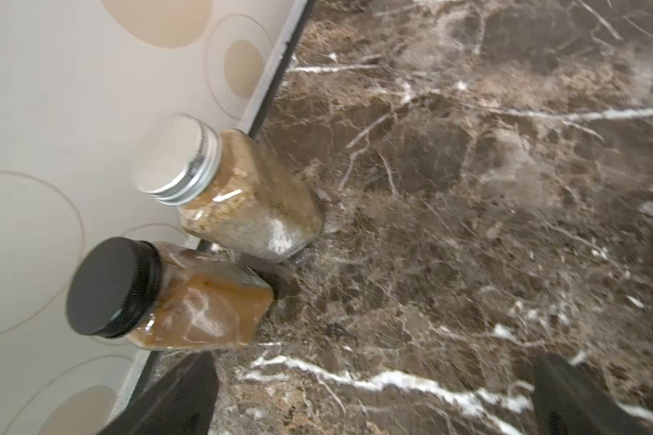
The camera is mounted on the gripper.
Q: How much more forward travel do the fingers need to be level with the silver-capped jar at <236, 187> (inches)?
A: 3.6 in from the fingertips.
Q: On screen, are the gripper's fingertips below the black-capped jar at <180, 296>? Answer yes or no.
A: Yes.
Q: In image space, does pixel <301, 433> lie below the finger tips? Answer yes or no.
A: Yes.
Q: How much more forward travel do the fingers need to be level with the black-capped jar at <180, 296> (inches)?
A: 2.6 in from the fingertips.
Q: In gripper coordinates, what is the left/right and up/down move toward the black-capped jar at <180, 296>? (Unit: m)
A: Move the gripper 0.099 m to the left and 0.039 m down.
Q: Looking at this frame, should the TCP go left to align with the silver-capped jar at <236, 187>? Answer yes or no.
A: Yes
